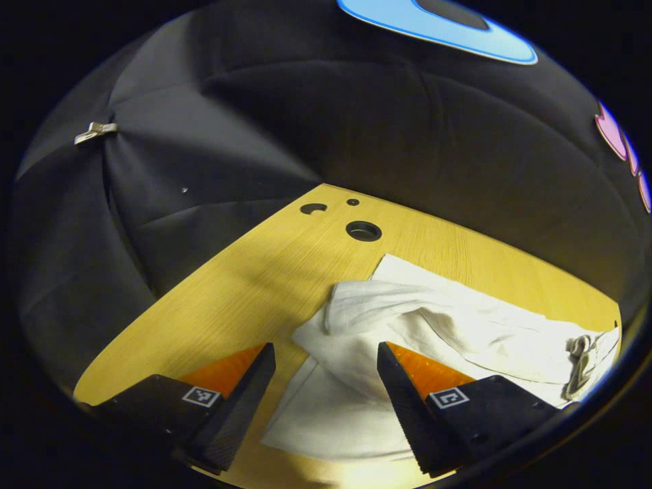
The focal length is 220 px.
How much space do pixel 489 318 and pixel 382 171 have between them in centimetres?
30.4

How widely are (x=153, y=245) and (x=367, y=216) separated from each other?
49.8cm

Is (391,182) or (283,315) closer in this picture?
(283,315)

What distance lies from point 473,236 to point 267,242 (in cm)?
35.3

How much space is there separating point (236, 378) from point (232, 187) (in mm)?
434

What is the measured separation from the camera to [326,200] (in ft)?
1.282

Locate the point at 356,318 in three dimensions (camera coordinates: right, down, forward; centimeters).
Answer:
(2.8, 7.5, 18.5)

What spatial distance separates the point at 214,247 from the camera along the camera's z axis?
1.567ft

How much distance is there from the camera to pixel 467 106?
0.591 ft

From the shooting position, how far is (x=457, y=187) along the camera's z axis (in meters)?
0.295

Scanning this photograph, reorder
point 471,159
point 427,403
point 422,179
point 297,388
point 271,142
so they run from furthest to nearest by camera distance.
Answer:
point 271,142 → point 422,179 → point 471,159 → point 297,388 → point 427,403

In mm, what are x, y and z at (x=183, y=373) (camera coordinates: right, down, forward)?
(-123, 124, 124)

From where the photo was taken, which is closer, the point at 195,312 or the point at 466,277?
the point at 195,312

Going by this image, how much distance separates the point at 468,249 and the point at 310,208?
279mm

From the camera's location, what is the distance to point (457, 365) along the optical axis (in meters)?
0.141

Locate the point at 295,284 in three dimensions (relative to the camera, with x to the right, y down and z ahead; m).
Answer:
(-0.033, 0.049, 0.226)

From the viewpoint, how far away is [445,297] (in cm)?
21.4

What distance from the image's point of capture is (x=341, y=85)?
233 mm

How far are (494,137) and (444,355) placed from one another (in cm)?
30.9

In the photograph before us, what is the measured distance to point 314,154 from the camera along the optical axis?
1.230 feet

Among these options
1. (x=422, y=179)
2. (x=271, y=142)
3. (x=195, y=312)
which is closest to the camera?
(x=195, y=312)

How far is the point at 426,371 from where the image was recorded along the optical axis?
0.094 meters

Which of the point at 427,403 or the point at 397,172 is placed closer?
the point at 427,403
